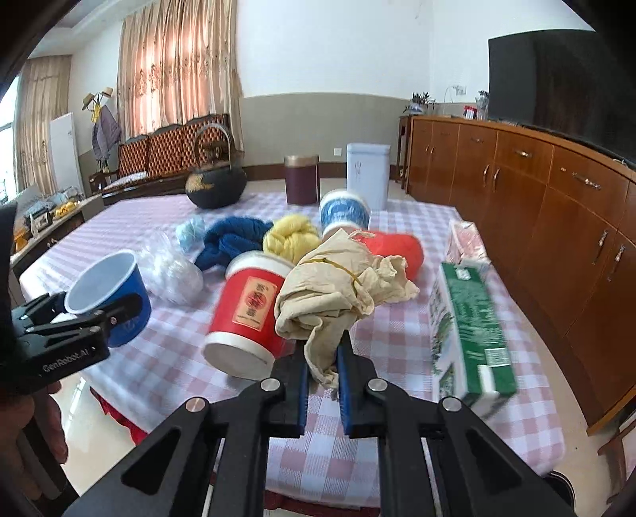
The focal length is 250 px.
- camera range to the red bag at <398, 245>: 8.9 inches
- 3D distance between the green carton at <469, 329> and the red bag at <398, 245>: 4.5 inches
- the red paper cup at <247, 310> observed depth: 6.0 inches
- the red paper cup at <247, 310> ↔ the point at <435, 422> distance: 5.0 inches
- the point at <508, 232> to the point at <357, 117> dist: 78.5 inches
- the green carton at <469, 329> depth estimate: 5.2 inches
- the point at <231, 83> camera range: 72.6 inches
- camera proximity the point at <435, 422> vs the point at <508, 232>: the point at <435, 422>
